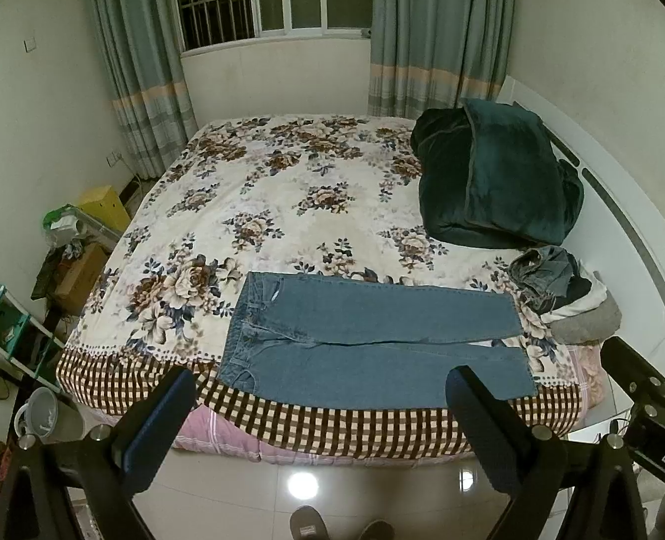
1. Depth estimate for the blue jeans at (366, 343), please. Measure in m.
0.804 metres
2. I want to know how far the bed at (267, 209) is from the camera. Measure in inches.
45.4 inches
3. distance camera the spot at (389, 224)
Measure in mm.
1118 millimetres
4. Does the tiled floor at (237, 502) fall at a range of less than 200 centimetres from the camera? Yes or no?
yes
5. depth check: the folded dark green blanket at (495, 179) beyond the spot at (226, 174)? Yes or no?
no
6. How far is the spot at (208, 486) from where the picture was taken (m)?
0.903 metres
